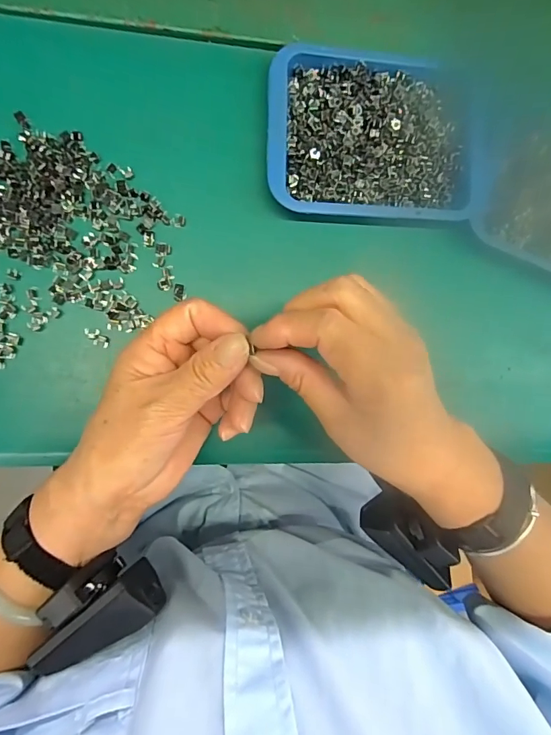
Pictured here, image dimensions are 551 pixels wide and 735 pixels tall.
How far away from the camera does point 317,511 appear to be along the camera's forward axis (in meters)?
0.434

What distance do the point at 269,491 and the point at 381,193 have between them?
290 millimetres

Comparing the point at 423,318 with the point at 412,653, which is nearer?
the point at 412,653

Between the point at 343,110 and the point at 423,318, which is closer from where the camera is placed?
the point at 343,110

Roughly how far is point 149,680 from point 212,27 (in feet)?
1.311

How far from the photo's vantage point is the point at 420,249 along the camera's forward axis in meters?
0.356

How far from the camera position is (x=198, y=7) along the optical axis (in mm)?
307

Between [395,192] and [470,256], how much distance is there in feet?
0.284

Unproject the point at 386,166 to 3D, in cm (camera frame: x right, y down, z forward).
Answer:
(8.0, -14.5, 31.2)

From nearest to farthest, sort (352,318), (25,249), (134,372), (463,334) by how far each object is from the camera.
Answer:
1. (352,318)
2. (134,372)
3. (25,249)
4. (463,334)

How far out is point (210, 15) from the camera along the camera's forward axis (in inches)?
12.14

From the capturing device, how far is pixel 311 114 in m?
0.303

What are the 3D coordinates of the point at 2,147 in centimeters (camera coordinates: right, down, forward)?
(-18.1, -14.6, 29.5)

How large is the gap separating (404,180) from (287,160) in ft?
0.286

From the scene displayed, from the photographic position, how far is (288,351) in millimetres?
217

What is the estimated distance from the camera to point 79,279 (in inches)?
11.83

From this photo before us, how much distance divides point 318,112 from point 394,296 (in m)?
0.151

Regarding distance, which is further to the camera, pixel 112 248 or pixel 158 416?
pixel 112 248

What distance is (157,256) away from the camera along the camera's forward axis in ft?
1.011

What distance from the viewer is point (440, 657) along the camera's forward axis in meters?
0.228

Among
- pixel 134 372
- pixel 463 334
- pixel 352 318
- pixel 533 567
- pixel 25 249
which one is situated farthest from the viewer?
pixel 463 334

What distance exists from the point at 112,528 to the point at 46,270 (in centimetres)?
17.4

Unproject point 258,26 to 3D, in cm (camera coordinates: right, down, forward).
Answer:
(-1.2, -24.5, 31.1)
